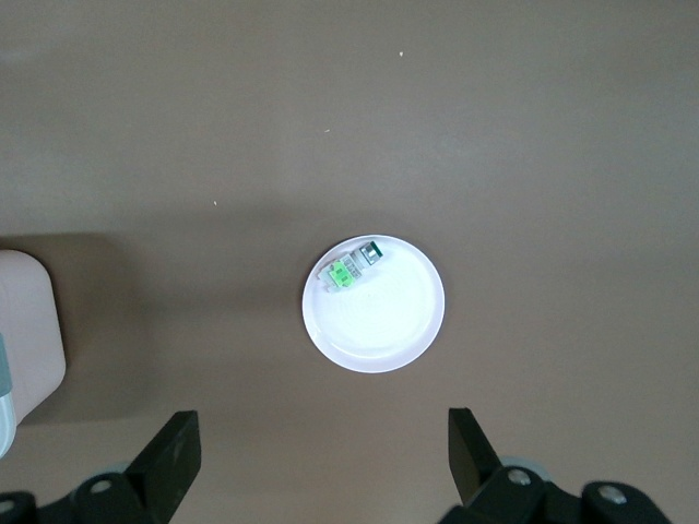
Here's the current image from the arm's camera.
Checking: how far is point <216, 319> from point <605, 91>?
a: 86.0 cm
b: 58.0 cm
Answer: b
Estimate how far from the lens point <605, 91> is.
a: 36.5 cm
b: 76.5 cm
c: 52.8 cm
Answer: c
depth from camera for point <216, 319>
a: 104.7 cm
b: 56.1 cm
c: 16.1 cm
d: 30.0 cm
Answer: b
